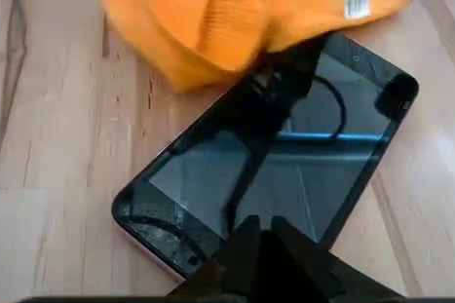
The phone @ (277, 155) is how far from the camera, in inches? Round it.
The camera is 5 inches from the phone @ (277, 155).
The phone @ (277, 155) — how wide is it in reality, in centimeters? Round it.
It measures about 7 centimeters.
